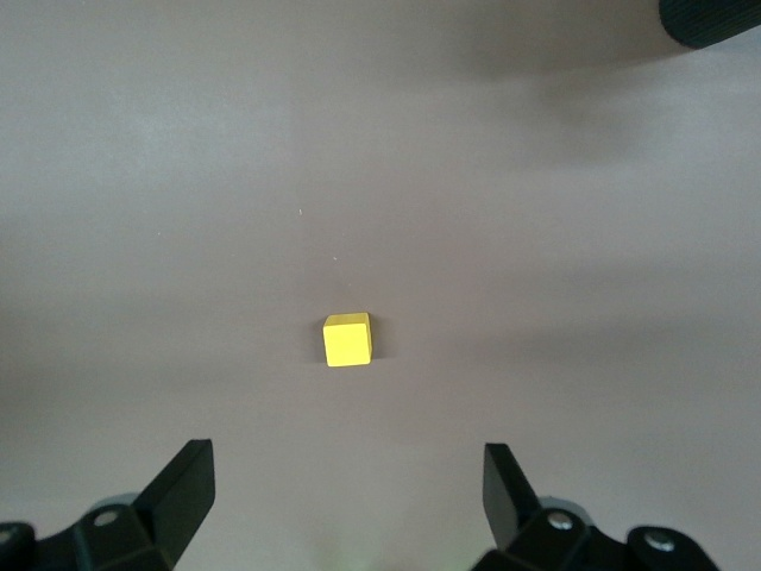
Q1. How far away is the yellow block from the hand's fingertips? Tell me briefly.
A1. 13.8 in in a straight line.

